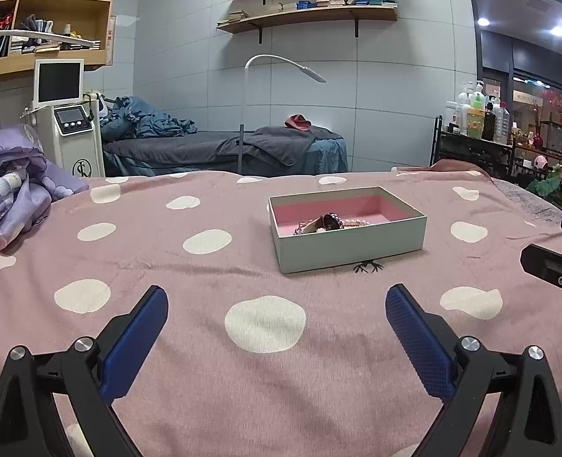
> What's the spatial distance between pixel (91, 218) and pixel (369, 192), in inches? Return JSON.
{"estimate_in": 20.1}
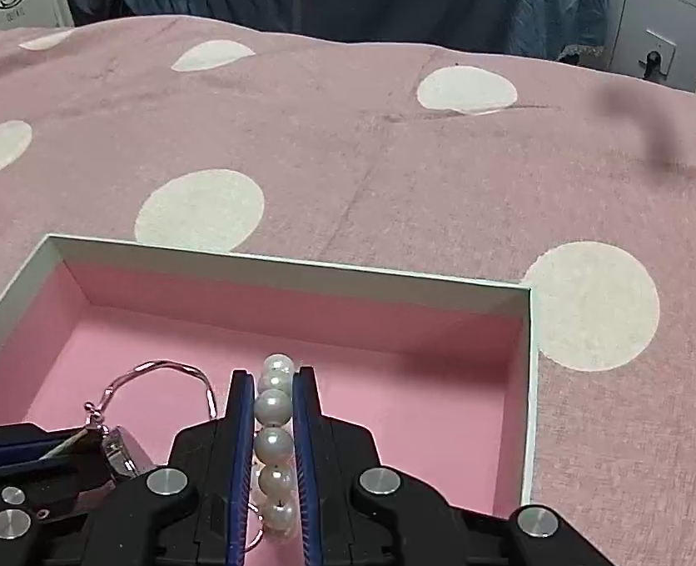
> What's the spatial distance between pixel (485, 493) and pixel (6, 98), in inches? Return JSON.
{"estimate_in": 18.0}
